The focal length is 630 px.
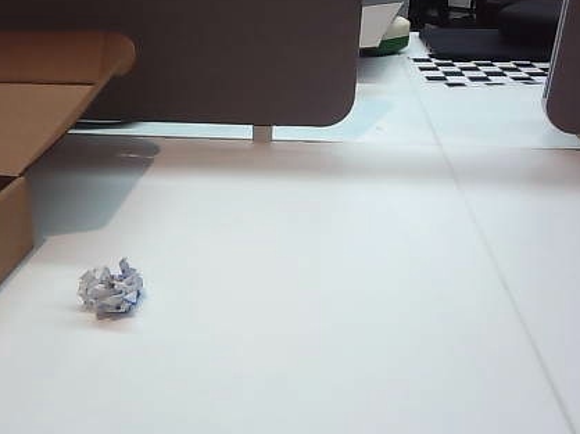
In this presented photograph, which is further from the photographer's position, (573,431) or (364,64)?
(364,64)

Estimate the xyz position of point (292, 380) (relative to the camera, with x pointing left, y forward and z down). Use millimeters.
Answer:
(-1, 357, 93)

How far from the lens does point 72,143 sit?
71.1cm

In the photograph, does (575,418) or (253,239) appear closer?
(575,418)

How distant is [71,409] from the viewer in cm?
32.8

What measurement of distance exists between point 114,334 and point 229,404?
97mm

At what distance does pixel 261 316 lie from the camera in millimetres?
413

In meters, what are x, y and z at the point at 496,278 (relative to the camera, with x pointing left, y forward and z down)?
(-0.148, 0.468, 0.044)

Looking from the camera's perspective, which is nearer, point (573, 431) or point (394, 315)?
point (573, 431)

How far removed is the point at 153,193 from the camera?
590 millimetres

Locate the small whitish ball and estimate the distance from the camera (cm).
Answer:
(110, 289), 40.0 cm

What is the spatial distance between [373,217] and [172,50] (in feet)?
0.97

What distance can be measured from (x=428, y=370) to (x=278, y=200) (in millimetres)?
252

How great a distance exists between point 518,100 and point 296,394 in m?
0.68

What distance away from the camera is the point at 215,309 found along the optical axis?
41.8 cm

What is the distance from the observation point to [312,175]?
0.64 m

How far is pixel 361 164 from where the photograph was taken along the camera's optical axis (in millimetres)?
671

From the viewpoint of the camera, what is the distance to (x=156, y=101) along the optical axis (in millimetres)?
711
